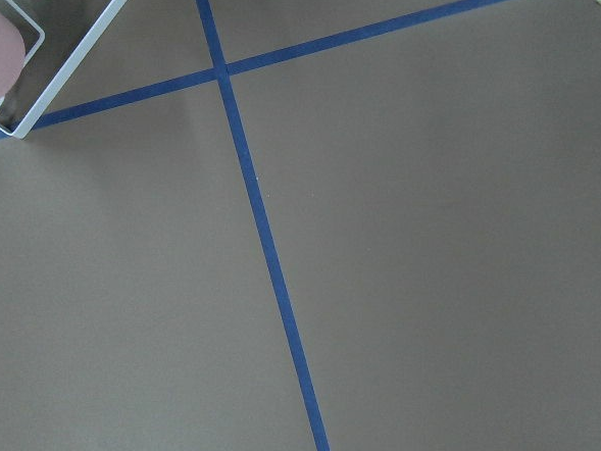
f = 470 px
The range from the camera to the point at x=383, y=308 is 0.383 metres.
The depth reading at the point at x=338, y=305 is 0.382 metres.
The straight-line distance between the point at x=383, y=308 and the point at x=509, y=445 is 0.152 metres.
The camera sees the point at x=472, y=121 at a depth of 0.383 metres.
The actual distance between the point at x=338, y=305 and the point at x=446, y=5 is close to 0.256 metres.
